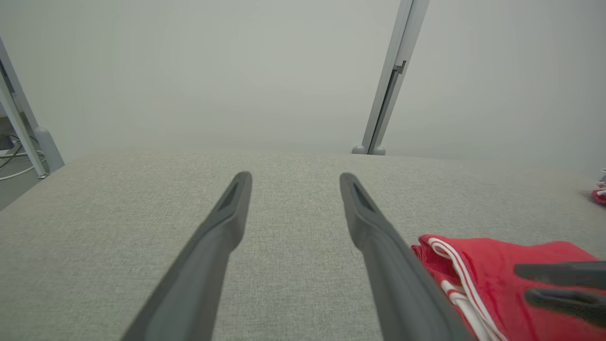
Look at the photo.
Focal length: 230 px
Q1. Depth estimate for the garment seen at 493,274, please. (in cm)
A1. Looks like 19.6 cm.

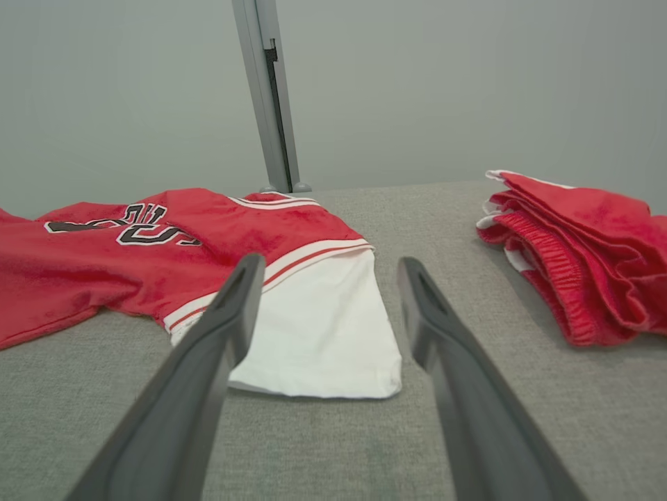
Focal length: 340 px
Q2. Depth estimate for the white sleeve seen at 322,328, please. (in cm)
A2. Looks like 20.6 cm.

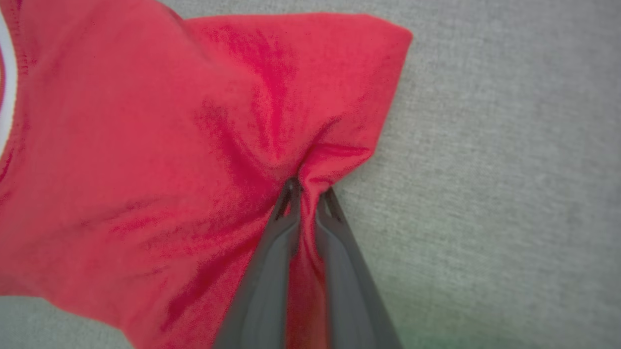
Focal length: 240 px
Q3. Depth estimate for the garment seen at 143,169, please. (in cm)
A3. Looks like 10.6 cm.

